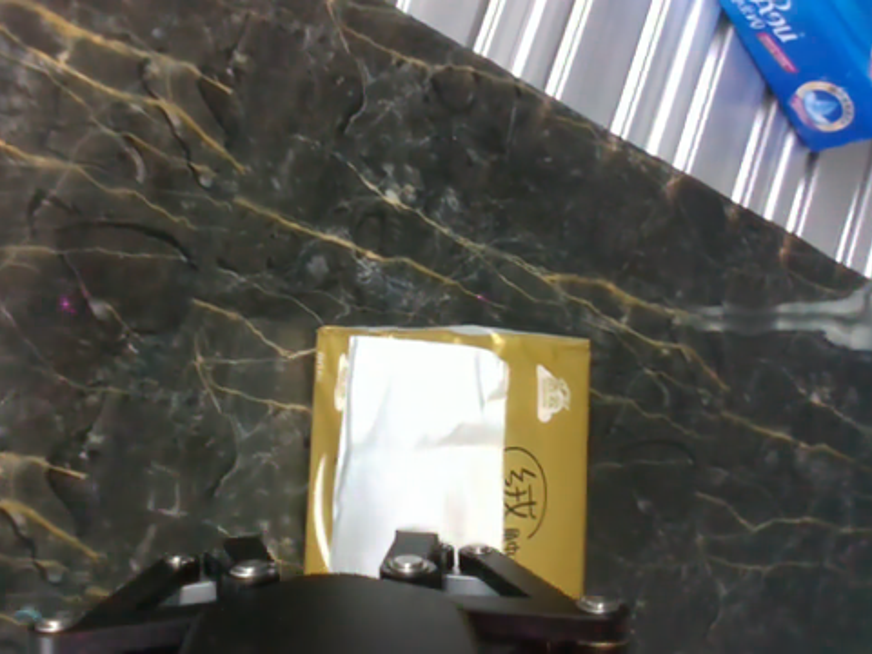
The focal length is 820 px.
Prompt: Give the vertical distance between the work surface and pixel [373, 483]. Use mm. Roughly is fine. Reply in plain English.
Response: Its height is 57 millimetres.

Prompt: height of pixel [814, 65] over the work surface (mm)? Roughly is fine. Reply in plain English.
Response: Its height is 26 millimetres.

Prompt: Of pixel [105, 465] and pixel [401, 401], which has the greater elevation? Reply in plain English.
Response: Pixel [401, 401] is higher.

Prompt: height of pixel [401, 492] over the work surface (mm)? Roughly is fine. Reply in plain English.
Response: Its height is 57 millimetres.

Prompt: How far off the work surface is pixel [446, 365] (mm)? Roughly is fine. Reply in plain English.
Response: It's 60 millimetres up.

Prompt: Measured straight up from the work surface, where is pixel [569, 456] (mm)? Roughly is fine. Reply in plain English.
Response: Its height is 54 millimetres.

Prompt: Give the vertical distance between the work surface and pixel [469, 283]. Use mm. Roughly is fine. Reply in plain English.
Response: Its height is 0 millimetres.

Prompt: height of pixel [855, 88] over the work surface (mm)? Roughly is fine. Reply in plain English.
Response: Its height is 38 millimetres.

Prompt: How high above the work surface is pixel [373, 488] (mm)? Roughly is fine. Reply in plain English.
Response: It's 57 millimetres up.

